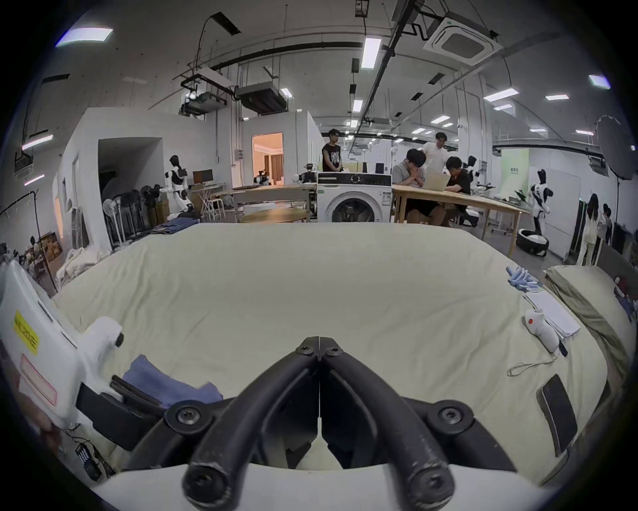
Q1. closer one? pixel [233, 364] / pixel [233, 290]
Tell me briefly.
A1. Should be pixel [233, 364].

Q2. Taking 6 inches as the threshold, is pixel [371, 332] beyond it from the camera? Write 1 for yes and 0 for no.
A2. 1

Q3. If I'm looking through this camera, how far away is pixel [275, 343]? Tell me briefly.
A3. 11.0 inches, roughly.

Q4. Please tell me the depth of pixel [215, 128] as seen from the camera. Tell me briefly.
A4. Close to 184.4 inches.

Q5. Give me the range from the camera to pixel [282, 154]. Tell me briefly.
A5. Around 228.9 inches.

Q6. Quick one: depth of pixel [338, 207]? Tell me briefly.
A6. 57.6 inches from the camera.

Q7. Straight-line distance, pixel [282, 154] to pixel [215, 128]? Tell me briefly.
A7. My estimate is 99.7 inches.

